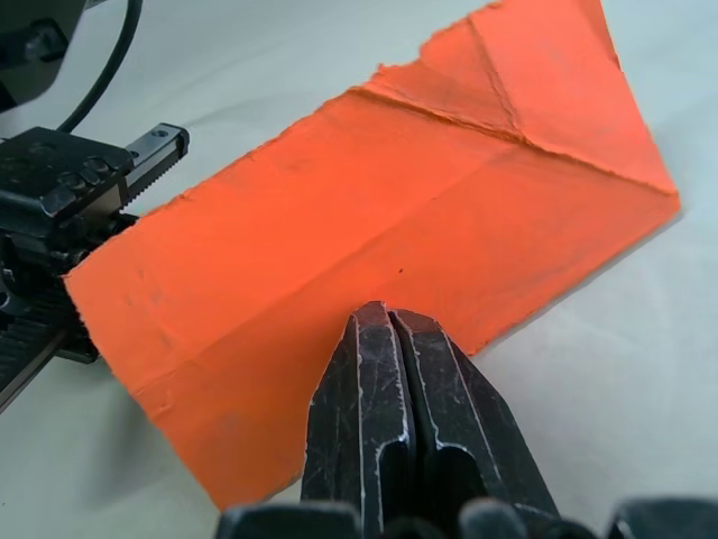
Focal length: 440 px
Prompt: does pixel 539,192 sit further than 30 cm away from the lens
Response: nope

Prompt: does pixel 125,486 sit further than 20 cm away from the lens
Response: nope

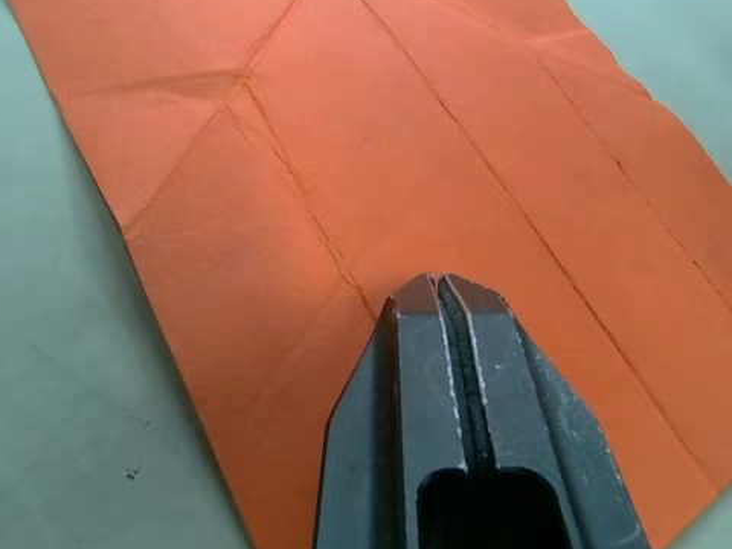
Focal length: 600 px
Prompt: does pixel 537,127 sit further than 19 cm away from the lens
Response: nope

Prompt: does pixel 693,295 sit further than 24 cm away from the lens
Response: nope

